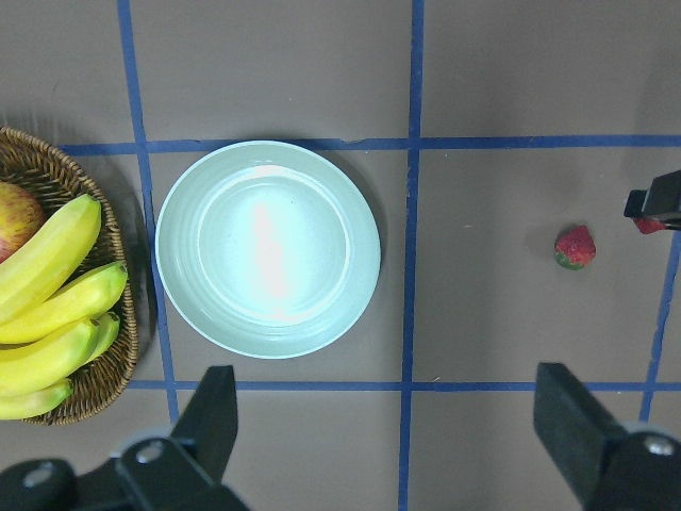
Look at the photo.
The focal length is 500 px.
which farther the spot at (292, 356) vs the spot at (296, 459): the spot at (296, 459)
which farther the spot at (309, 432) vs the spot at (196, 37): the spot at (309, 432)
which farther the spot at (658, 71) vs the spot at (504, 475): the spot at (504, 475)
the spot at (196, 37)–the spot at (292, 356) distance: 0.285 metres
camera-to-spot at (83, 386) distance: 0.477 metres
